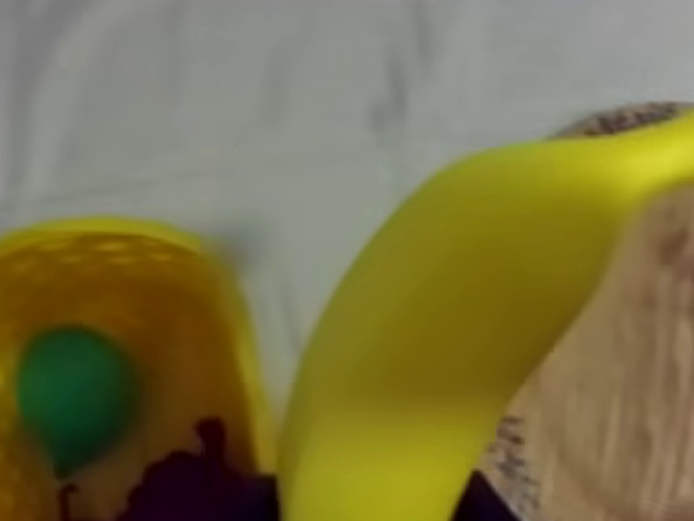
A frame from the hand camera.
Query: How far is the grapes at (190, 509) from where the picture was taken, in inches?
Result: 13.9 in.
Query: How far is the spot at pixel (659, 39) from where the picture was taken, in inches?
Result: 18.0 in.
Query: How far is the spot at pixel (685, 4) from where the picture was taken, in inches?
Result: 18.2 in.
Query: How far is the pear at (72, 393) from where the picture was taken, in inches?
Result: 14.0 in.
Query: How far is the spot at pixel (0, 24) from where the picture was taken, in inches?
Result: 17.9 in.
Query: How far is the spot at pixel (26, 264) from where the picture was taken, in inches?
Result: 12.8 in.
